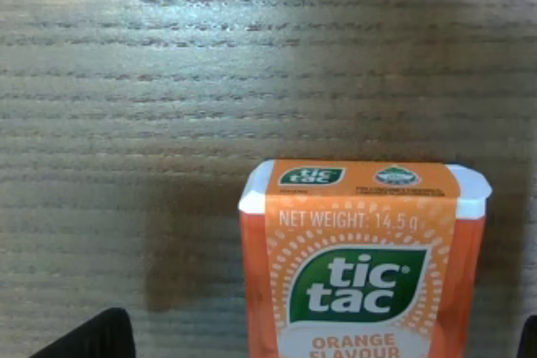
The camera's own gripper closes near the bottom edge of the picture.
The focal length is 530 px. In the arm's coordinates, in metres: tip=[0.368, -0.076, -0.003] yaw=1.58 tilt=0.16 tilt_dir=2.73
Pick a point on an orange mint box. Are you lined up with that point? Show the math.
Orange mint box: at (363, 230)
Where the gripper would land: (315, 348)
Offset right in the image ≈ 0.007 m
Offset up in the image ≈ 0.027 m
Image right, in the arm's axes = (cos(yaw), sin(yaw)) = (cos(1.58), sin(1.58)) = (-0.009, 1.000)
Image up, in the arm's axes = (-sin(yaw), cos(yaw)) = (-1.000, -0.009)
Move = offset right · image right + offset up · image up = 0.007 · (-0.009, 1.000) + 0.027 · (-1.000, -0.009) = (-0.027, 0.007) m
Target = tip + move = (0.368, -0.076) + (-0.027, 0.007) = (0.341, -0.069) m
Length of the move = √((-0.027)² + 0.007²) = 0.028 m
Lined up (within 0.02 m)? 0.028 ≥ 0.02, so no
